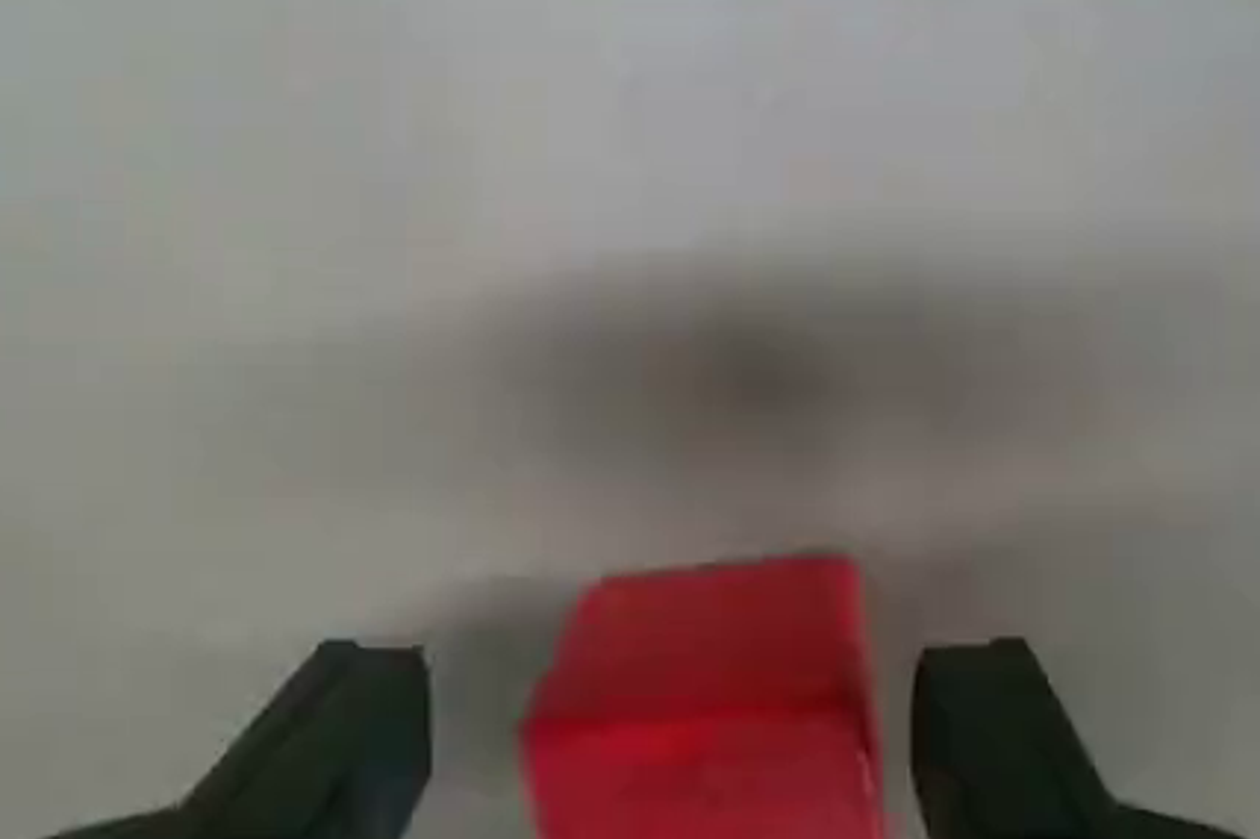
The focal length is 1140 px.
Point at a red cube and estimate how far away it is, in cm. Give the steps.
Location: (699, 737)
Endpoints: (537, 813), (879, 772)
Span in pixels = √((879 - 537)² + (813 - 772)²) = 344 px
True span ≈ 4.5 cm
Depth = focal length · true span / span in pixels = 1140 · 4.5 / 344 = 14.9 cm
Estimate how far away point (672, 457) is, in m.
0.196
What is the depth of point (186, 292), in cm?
19.6
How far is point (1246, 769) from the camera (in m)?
0.200
